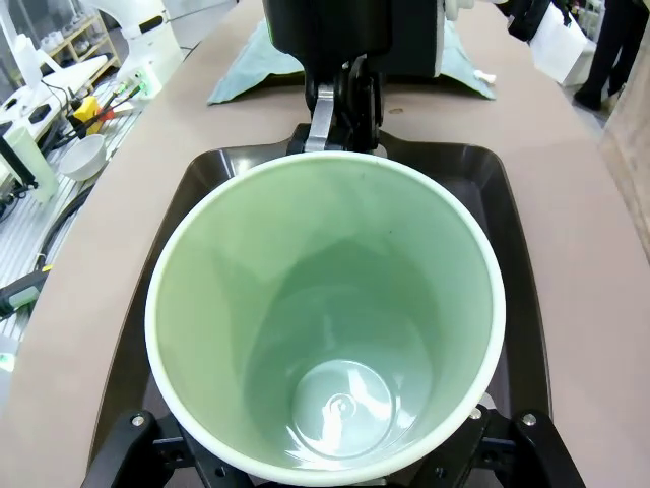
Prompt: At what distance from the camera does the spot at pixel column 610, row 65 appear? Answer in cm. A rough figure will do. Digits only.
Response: 148

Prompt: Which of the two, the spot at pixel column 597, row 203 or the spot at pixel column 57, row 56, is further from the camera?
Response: spot at pixel column 57, row 56

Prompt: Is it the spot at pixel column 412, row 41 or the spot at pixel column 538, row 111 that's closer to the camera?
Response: spot at pixel column 412, row 41

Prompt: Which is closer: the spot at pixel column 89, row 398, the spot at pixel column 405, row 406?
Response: spot at pixel column 405, row 406

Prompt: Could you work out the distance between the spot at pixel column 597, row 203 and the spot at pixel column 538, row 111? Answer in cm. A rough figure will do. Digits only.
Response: 15

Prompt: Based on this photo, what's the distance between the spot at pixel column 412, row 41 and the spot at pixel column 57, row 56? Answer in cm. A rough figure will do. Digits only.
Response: 342

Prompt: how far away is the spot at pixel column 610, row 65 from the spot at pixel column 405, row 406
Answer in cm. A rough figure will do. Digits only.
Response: 237

